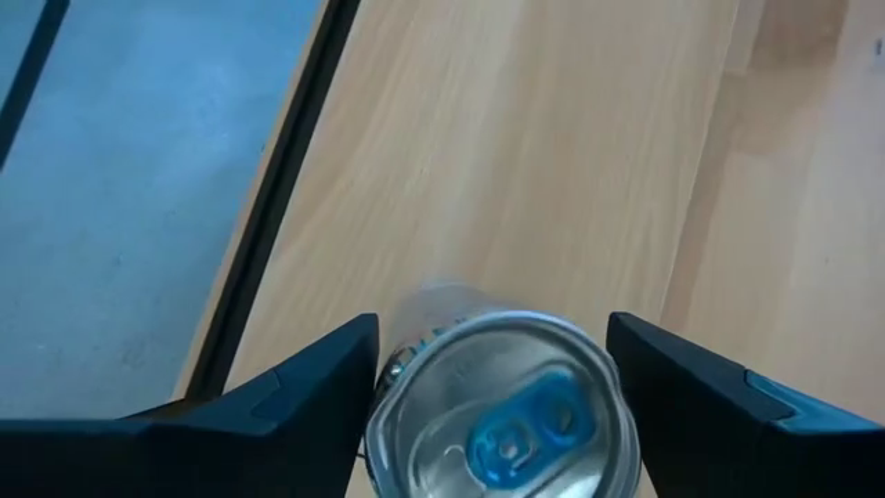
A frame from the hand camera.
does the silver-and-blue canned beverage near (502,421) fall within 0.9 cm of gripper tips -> Nope.
